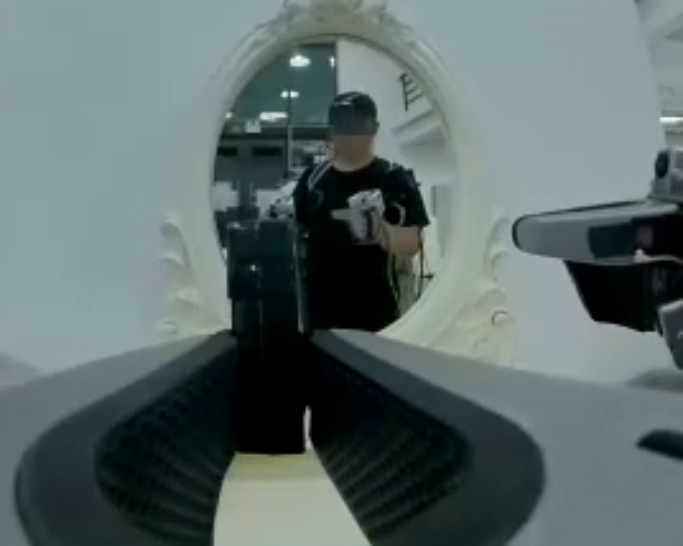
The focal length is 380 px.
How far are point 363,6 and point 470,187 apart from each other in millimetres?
386

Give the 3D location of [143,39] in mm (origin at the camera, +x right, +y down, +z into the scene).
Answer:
(-391, -453, 600)

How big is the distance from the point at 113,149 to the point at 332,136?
0.432 m

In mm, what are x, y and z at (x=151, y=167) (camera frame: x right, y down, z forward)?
(-356, -186, 645)

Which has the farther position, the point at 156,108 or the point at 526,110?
the point at 526,110

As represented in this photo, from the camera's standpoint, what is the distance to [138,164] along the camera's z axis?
64.1 centimetres

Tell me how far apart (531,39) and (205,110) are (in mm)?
703

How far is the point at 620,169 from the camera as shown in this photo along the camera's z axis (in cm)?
78.0

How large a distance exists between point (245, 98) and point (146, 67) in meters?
0.226

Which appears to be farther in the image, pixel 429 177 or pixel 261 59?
pixel 429 177

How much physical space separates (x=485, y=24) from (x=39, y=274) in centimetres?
106.7

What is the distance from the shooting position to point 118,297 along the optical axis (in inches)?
26.54

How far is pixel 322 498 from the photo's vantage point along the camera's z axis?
575 mm

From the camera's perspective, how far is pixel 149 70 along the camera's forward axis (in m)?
0.613

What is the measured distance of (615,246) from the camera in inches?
8.90

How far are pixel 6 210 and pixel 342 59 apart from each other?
77.3 cm

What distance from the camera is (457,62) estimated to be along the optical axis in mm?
687

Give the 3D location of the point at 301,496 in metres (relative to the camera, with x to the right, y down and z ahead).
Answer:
(-0.047, 0.335, 0.574)

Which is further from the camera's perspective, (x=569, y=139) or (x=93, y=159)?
(x=569, y=139)

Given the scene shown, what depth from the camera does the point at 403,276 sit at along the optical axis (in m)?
0.764

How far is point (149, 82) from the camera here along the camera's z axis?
61.8cm
